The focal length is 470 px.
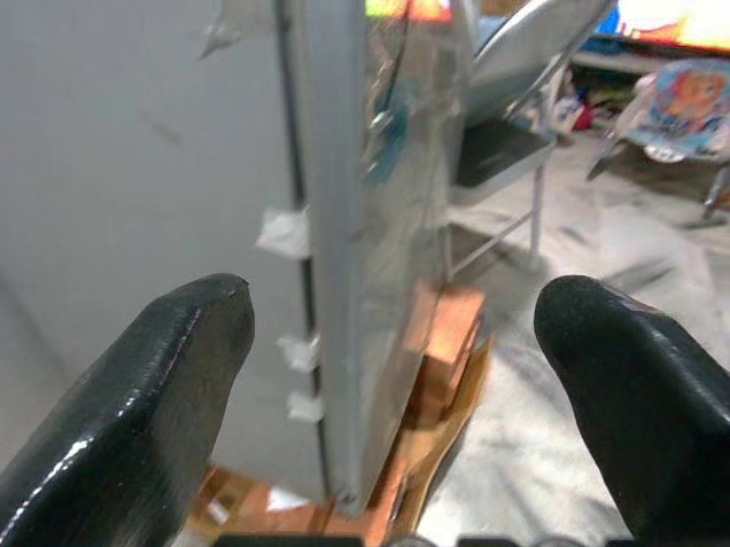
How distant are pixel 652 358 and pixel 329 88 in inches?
8.38

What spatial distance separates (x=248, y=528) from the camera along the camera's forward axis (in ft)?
2.02

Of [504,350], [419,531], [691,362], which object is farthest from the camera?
[504,350]

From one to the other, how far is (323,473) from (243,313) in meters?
0.47

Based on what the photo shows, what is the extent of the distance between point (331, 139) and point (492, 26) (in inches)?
22.82

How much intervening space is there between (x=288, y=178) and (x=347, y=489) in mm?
395

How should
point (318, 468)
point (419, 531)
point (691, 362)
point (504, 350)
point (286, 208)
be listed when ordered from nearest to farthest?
point (691, 362), point (286, 208), point (318, 468), point (419, 531), point (504, 350)

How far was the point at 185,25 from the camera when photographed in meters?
0.24

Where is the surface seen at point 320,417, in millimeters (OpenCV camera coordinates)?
(-42, 138, 447)

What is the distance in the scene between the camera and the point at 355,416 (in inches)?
17.29

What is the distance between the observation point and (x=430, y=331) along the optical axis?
85.5 centimetres

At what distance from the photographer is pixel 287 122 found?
0.26 meters

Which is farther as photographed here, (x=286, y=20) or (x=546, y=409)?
(x=546, y=409)

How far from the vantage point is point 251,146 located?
0.27 m

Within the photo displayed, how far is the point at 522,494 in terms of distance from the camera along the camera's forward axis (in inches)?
32.63

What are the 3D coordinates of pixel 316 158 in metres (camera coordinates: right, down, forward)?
(-0.028, -0.066, 0.269)

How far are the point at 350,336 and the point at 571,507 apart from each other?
68.5 cm

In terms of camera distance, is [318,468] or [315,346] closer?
[315,346]

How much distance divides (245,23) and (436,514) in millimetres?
804

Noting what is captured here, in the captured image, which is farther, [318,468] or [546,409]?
[546,409]

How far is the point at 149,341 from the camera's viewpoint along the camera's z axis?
6.7 cm

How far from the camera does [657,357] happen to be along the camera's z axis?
2.66 inches

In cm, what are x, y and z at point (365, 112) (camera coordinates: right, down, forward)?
(0.0, -9.2, 26.8)
